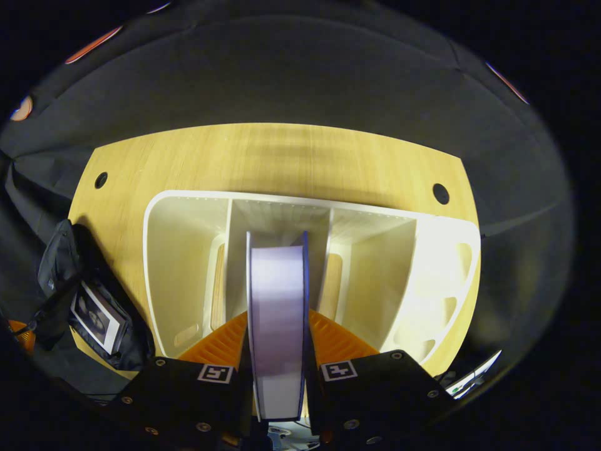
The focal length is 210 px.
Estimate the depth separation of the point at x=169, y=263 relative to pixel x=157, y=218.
Roughly 3.1 cm.
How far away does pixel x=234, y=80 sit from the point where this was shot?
Its depth is about 21.3 cm.
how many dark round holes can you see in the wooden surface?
there are two dark round holes.
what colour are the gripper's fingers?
orange
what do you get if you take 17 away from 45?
45 minus 17 is 28.
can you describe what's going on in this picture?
a gripper is holding an upright, book-like object with its pale edge facing the camera, above a cream plastic organizer with compartments. the organizer sits on a light wood surface, with a dark pouch lying off to the left. the area around it is mostly black or dark grey.
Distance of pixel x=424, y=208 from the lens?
Depth: 36.9 cm.
